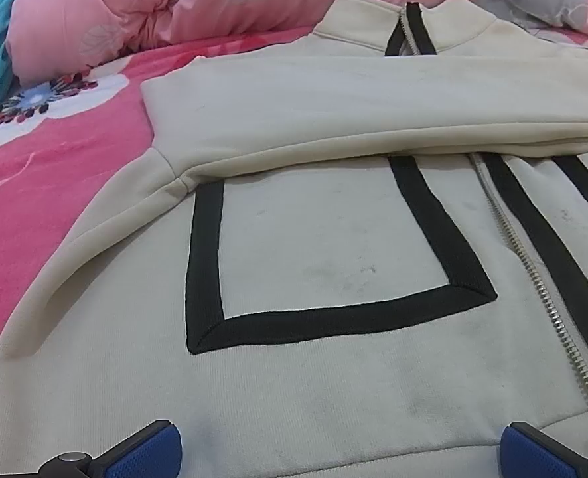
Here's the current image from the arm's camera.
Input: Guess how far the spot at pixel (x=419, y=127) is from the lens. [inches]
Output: Its depth is about 10.4 inches.
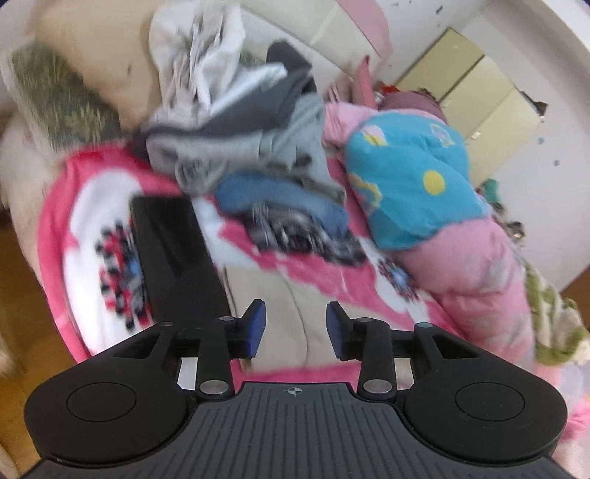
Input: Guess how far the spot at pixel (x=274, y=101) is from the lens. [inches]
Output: Its depth is about 9.5 inches.
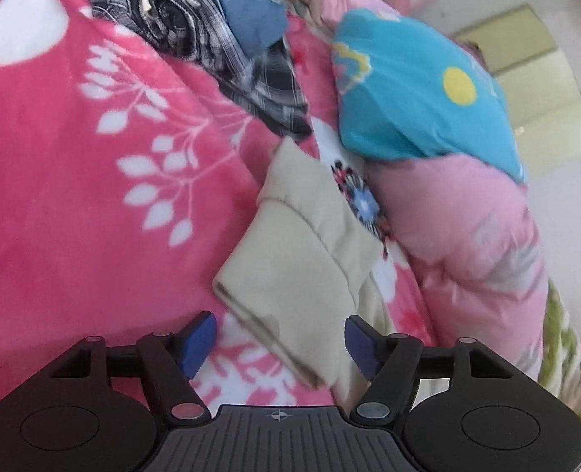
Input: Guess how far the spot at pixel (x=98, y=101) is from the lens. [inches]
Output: Its depth is about 5.4 inches.
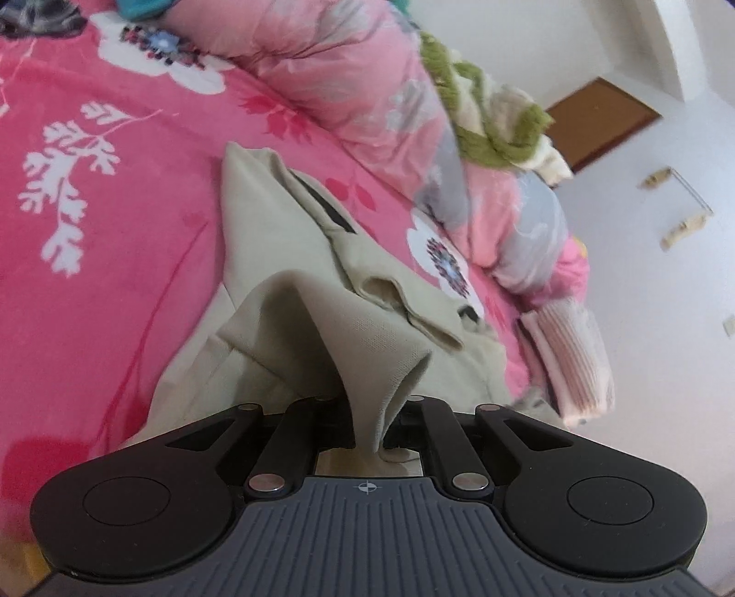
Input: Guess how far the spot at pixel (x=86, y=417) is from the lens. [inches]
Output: Its depth is about 4.6 inches.
